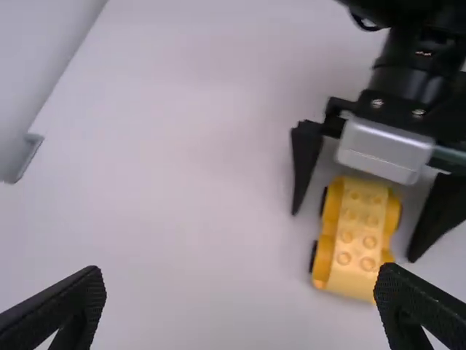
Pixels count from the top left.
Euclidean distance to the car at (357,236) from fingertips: 14.2 cm
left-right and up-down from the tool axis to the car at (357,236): 8.6 cm right; 5.7 cm down
